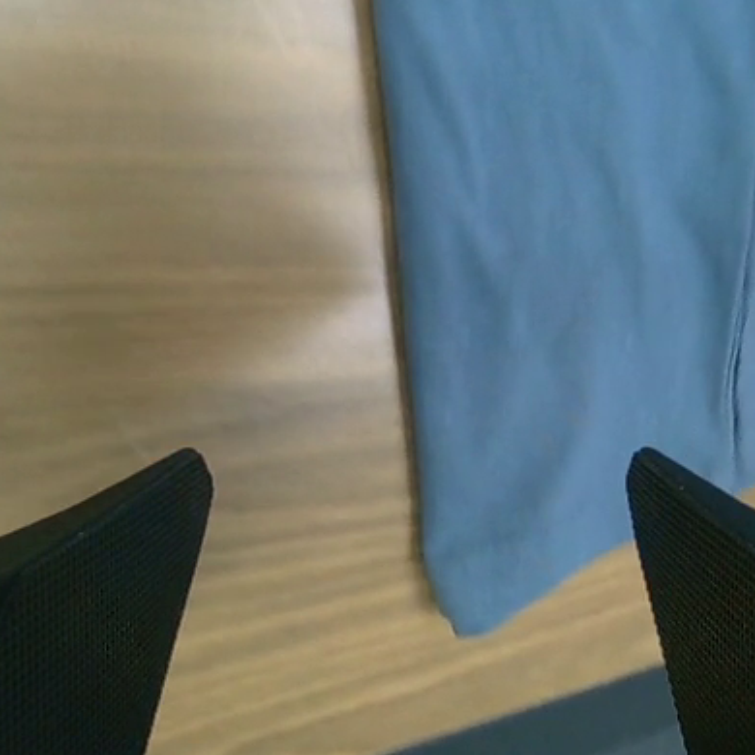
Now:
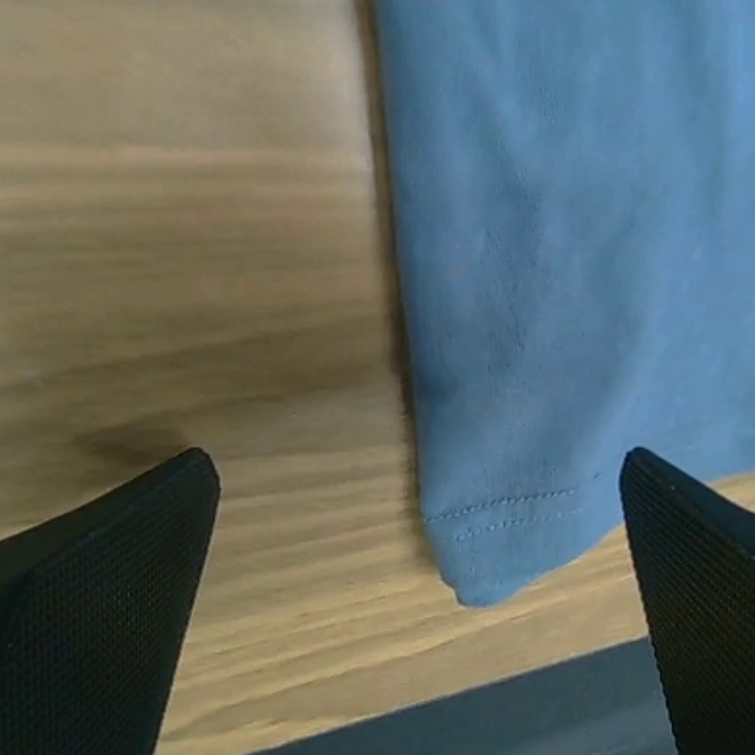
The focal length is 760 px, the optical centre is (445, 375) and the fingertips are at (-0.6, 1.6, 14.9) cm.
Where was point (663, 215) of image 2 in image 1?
[600, 313]
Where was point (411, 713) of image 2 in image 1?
[413, 751]
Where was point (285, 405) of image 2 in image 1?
[318, 464]
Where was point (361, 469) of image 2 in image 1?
[375, 519]
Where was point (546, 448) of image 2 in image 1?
[523, 494]
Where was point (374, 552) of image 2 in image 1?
[384, 592]
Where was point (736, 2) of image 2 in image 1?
[640, 162]
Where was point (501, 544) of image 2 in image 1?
[489, 578]
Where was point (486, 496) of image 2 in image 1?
[476, 535]
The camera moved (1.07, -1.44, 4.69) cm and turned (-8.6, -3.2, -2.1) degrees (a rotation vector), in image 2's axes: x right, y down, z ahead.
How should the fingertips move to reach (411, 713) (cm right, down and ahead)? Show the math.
Match in image 1: (413, 751)
Lens distortion: small
Without the rotation = (413, 751) rotated by (8.6, 3.2, 2.1) degrees = (445, 617)
Disparity in y = 617 - 713 = -96 px
Pixels from centre = 617 - 375 = 242 px
Depth = (focal length * move down - pixels from centre * move ahead) / disparity = (760 * (-1.44) - 242 * 4.69) / (-96) = (-1094.4 - 1134.98) / (-96) = -2229.38 / (-96) = 23.2 cm
Right of the camera = (x - centre x) * depth / focal length = (411 - 445) * 23.2 / 760 = -1.0 cm
Down from the camera = (y - centre y) * depth / focal length = (713 - 375) * 23.2 / 760 = 10.3 cm
Offset = (right, down, depth) - fingertips = (-1.0, 10.3, 23.2) - (-0.6, 1.6, 14.9) = (-0.4, 8.7, 8.3) cm
Would closing now pinch that exact spot? no
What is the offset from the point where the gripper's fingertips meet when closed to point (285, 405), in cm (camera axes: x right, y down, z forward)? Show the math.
Match in image 1: (318, 464)
Lens distortion: small
Without the rotation = (318, 464) rotated by (8.6, 3.2, 2.1) degrees = (361, 345)
Disparity in x = 361 - 285 = 76 px
Pixels from centre = 361 - 445 = -84 px
Depth = (focal length * move right - pixels from centre * move ahead) / disparity = (760 * 1.07 - (-84) * 4.69) / 76 = (813.2 - (-393.96)) / 76 = 1207.16 / 76 = 15.9 cm
Right of the camera = (x - centre x) * depth / focal length = (285 - 445) * 15.9 / 760 = -3.3 cm
Down from the camera = (y - centre y) * depth / focal length = (405 - 375) * 15.9 / 760 = 0.6 cm
Offset = (right, down, depth) - fingertips = (-3.3, 0.6, 15.9) - (-0.6, 1.6, 14.9) = (-2.7, -1.0, 1.0) cm
Would closing now pinch that exact spot? maybe
